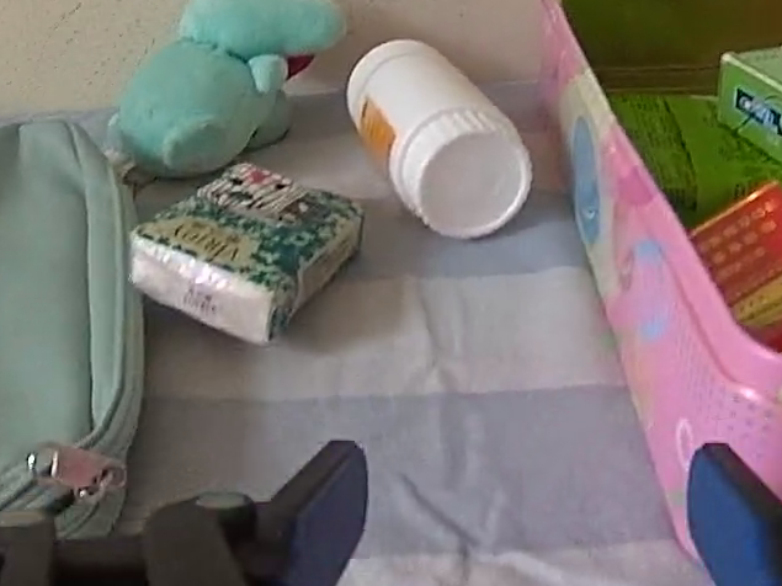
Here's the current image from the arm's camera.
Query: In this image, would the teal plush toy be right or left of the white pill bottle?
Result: Left.
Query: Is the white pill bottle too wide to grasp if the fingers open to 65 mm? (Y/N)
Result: N.
